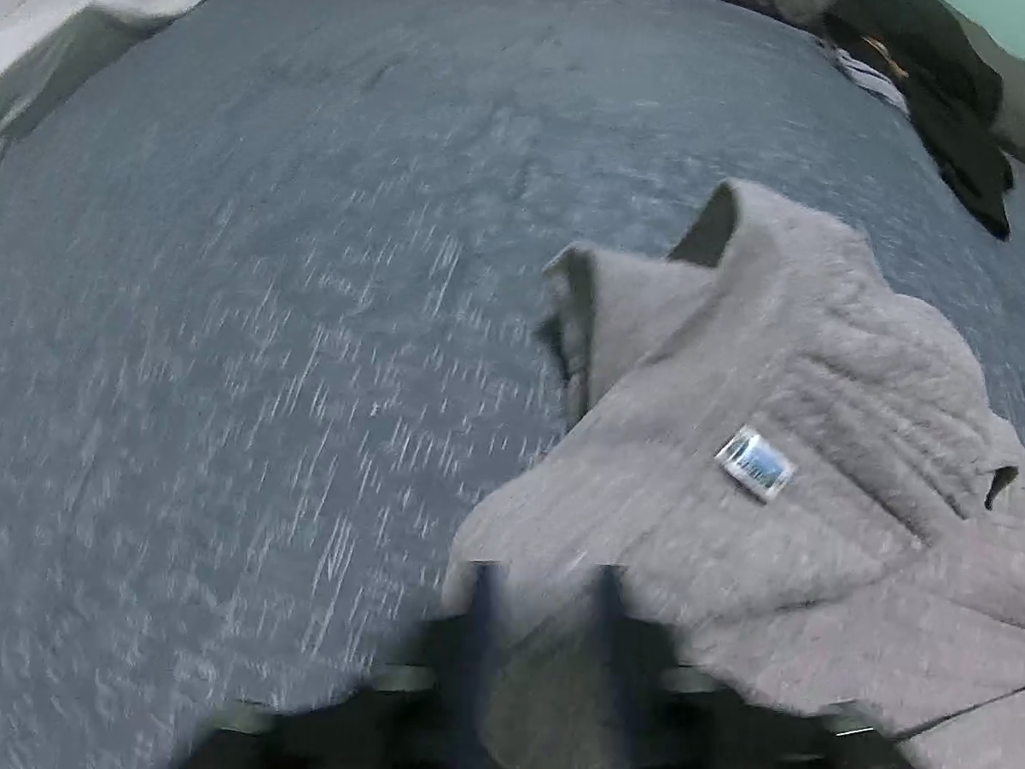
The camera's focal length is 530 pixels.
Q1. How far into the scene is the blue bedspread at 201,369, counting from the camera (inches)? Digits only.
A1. 7.9

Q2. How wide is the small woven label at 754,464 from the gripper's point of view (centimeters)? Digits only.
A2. 1.6

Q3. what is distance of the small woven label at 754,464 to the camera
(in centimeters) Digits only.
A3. 15.1

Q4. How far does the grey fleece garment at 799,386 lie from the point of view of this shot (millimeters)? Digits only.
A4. 148

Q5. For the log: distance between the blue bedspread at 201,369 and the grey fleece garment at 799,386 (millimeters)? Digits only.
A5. 238

